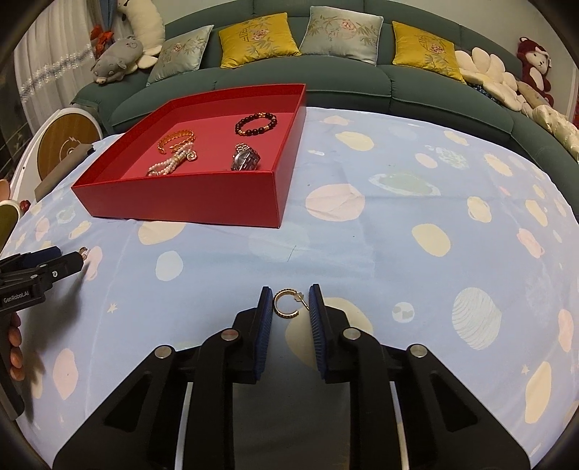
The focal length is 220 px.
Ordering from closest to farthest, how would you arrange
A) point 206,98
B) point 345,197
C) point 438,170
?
point 345,197, point 438,170, point 206,98

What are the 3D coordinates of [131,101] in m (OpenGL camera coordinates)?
(-0.851, 0.716, -0.810)

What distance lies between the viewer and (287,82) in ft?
2.30

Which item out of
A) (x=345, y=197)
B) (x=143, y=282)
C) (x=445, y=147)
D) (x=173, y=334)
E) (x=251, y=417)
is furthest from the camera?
(x=445, y=147)

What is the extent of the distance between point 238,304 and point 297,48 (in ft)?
4.22

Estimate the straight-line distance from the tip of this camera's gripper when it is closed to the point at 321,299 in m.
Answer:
0.03

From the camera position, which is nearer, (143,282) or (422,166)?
(143,282)

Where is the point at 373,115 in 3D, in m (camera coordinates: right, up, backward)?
(0.135, 0.190, -0.301)

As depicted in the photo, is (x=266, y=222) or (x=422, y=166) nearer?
(x=266, y=222)

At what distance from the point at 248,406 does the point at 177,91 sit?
1122 mm

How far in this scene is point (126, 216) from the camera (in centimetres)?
18.0

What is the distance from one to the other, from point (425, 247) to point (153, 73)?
1.63 m

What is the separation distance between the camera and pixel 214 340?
0.244 ft

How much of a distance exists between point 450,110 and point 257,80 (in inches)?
30.94

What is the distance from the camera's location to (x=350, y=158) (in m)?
0.22

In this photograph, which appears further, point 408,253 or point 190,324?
point 408,253

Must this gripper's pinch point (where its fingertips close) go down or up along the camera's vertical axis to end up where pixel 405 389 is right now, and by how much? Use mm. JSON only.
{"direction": "down", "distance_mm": 18}

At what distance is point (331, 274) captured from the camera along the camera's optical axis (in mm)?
137

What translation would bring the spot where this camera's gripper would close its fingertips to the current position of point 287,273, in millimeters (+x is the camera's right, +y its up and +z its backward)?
(-3, 12, -10)

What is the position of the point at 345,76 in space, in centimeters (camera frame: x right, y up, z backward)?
(21.1, 59.6, -66.8)

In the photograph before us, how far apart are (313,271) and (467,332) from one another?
0.11 metres

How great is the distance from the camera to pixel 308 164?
0.21 metres

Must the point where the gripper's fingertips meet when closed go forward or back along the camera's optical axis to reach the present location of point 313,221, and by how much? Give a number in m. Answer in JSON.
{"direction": "forward", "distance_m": 0.037}

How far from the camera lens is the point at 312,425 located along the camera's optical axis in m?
0.08

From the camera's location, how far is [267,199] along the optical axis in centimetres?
14.1

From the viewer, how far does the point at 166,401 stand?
0.151 ft

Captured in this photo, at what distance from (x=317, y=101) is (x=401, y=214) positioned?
0.75 metres
